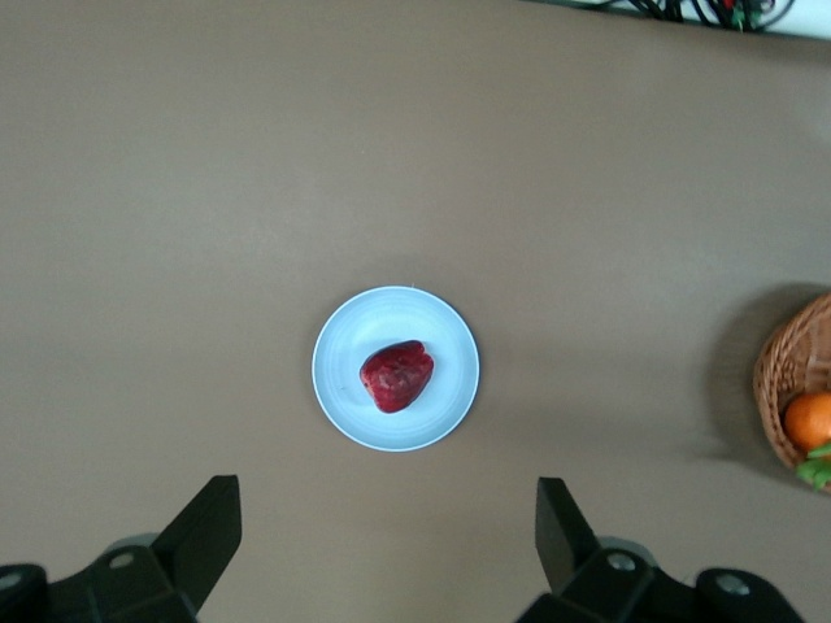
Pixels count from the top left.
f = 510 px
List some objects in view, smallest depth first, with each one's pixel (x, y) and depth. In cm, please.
- red apple: [394, 375]; 53.1 cm
- brown wicker basket: [796, 360]; 57.3 cm
- light blue plate: [369, 321]; 61.2 cm

